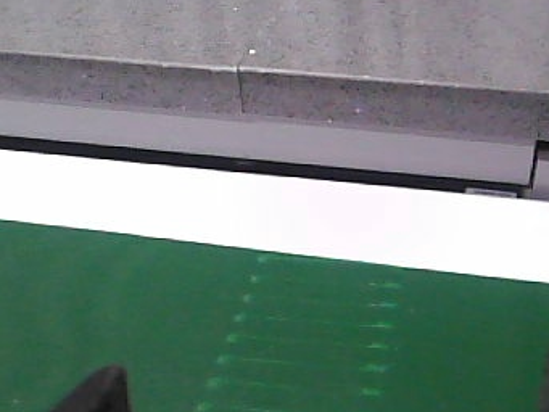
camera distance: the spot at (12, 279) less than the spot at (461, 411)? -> No.
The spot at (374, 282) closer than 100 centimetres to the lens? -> Yes.
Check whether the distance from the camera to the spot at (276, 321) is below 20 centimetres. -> No.
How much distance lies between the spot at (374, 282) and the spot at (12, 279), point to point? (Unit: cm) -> About 19.6 centimetres.
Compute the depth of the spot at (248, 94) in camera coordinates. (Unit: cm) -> About 59.3 centimetres.
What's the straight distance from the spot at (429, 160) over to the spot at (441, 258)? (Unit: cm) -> About 9.5 centimetres.
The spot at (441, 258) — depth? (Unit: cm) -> About 53.9 centimetres.
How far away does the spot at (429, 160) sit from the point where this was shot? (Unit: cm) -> About 60.2 centimetres.
